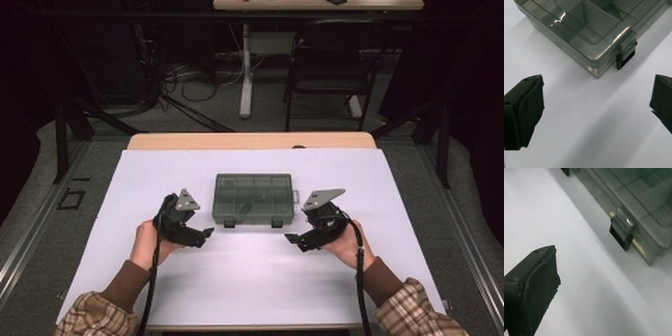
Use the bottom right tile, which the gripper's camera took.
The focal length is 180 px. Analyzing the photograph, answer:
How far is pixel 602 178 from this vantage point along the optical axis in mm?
156

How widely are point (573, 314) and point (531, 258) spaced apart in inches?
3.50

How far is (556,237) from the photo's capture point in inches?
7.29

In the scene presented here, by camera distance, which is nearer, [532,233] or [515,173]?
[532,233]

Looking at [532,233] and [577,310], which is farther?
[532,233]

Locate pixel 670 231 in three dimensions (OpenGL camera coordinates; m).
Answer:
(0.062, 0.015, -0.130)

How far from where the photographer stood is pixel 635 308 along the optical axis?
152 mm

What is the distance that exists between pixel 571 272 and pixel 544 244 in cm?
4.0

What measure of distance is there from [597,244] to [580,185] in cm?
7.9

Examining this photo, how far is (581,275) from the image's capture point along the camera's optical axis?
168 millimetres

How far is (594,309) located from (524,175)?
175mm

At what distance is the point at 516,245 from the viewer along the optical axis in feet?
0.607

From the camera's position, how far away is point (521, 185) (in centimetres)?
21.7

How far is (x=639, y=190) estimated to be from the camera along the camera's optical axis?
20.3cm

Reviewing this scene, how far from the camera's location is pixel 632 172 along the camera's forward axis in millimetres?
196

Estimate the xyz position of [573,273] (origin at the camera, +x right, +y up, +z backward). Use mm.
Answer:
(-12, -20, -169)

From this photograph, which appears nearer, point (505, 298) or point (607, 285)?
point (505, 298)

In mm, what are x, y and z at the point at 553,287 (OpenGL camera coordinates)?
(-16, -18, -92)

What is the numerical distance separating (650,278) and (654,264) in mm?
15

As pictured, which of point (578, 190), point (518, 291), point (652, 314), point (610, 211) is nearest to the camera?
point (518, 291)

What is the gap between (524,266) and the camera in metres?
0.076

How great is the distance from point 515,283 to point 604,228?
13.4cm

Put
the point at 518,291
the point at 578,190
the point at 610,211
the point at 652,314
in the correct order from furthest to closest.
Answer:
the point at 578,190
the point at 610,211
the point at 652,314
the point at 518,291
